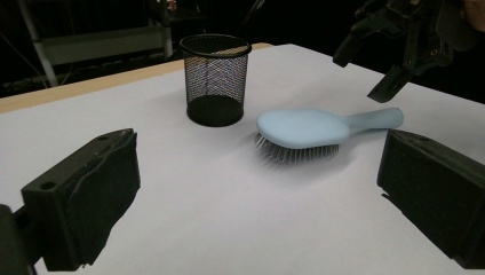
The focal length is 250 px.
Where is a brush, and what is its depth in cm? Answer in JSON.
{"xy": [302, 134], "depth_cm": 27.3}
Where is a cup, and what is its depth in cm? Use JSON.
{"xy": [223, 83], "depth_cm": 30.3}
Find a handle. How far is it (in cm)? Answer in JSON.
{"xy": [386, 118], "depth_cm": 35.5}
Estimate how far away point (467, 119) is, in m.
0.414
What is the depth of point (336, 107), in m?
0.413
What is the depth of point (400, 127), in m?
0.378
